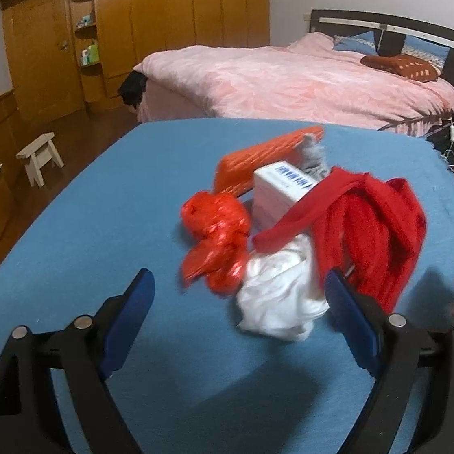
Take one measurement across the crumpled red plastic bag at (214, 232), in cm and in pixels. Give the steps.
Real size ≈ 7.8 cm
Edges: (212, 291), (216, 193)
Size in the image = √((216 − 212)² + (291 − 193)²) = 98 px
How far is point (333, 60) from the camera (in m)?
1.304
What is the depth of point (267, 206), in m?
0.203
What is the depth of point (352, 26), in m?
1.855
